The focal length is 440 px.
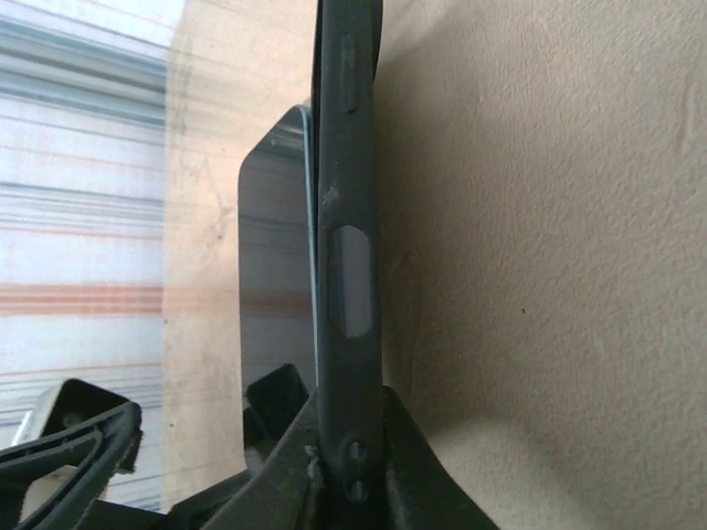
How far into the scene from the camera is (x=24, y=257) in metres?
0.439

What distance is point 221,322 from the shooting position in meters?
0.274

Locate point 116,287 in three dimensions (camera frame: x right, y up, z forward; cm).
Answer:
(-26.0, -2.8, 48.0)

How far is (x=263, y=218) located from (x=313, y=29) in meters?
0.084

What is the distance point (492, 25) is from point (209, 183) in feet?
0.814

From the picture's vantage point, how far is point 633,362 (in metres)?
0.076

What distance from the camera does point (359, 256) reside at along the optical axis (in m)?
0.071

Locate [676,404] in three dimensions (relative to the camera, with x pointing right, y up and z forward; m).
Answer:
(0.053, -0.023, 0.070)

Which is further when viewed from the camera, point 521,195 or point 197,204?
point 197,204

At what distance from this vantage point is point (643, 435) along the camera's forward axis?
74mm

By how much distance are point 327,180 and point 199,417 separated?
28.2 centimetres

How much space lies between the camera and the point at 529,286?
94 mm

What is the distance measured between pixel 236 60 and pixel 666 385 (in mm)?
281

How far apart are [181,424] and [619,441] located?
0.342m

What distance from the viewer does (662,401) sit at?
0.235ft

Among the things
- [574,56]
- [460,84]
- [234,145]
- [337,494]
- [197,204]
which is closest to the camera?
[337,494]

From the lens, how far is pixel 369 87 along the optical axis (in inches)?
3.01

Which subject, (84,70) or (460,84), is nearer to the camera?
(460,84)

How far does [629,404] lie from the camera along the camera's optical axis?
2.98 inches

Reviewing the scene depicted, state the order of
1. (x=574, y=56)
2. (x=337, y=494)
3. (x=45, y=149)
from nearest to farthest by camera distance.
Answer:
(x=337, y=494) → (x=574, y=56) → (x=45, y=149)

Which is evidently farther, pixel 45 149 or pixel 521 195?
pixel 45 149

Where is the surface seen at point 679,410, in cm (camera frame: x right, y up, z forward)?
(5.3, -2.4, 7.0)

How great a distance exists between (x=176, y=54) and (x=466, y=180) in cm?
44.0
